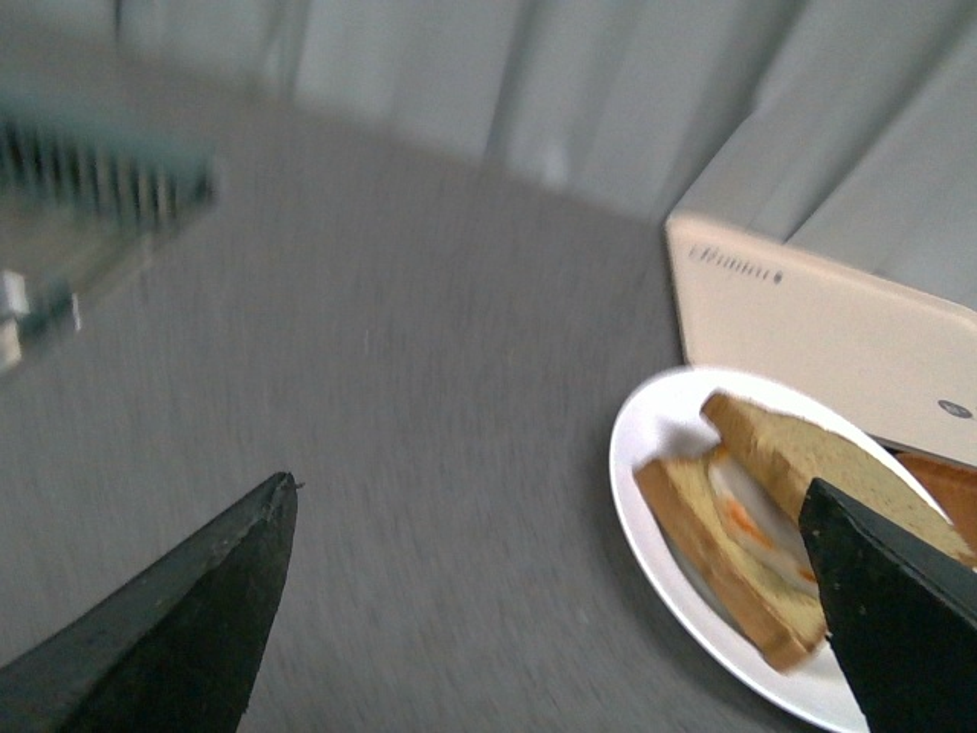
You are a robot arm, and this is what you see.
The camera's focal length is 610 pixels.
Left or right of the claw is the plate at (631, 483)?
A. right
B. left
A
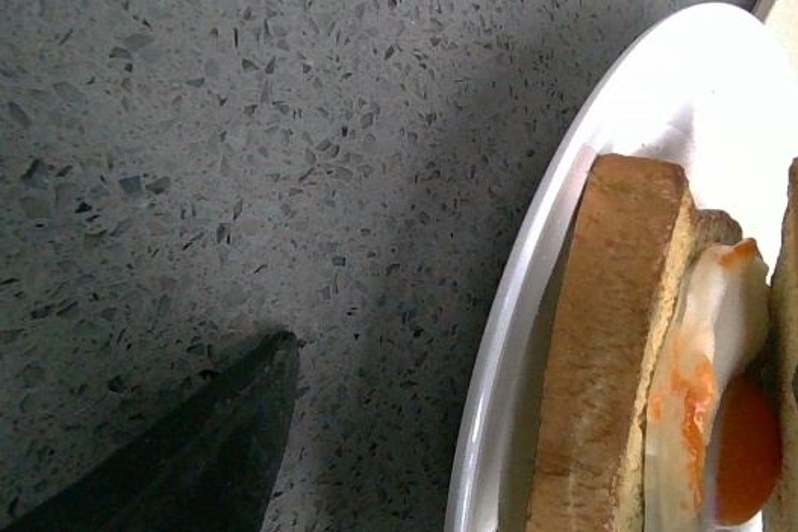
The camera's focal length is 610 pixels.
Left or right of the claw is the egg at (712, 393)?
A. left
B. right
B
